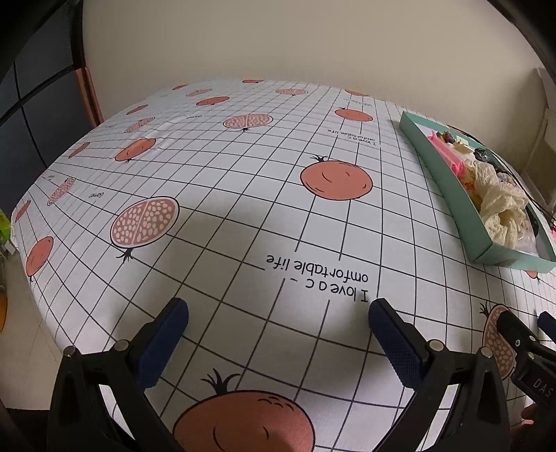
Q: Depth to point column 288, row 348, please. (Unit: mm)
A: 101
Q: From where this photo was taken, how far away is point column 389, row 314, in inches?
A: 3.4
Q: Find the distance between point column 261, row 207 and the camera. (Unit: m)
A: 0.165
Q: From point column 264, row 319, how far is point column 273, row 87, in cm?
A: 53.0
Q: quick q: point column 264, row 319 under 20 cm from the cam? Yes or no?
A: Yes
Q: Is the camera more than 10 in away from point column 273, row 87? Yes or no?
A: Yes
